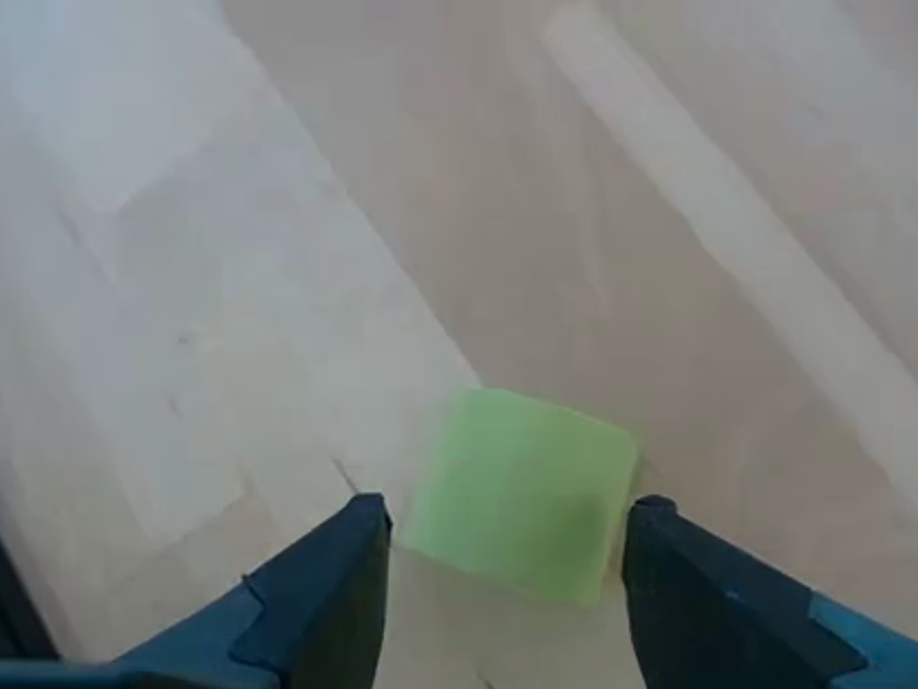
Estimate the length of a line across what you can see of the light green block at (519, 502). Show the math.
Actual size: about 3.2 cm
Endpoints: (494, 578), (553, 405)
Size in the image = sqrt((553 - 494)^2 + (578 - 405)^2) = 183 px
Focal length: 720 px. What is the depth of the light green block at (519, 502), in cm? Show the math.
Distance = focal length * actual size / size in the image = 720 * 3.2 / 183 = 12.6 cm
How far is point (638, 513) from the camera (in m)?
0.098
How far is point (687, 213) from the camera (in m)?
0.132
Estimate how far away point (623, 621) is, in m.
0.125
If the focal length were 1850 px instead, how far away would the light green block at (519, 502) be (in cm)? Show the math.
Distance = focal length * actual size / size in the image = 1850 * 3.2 / 183 = 32.3 cm
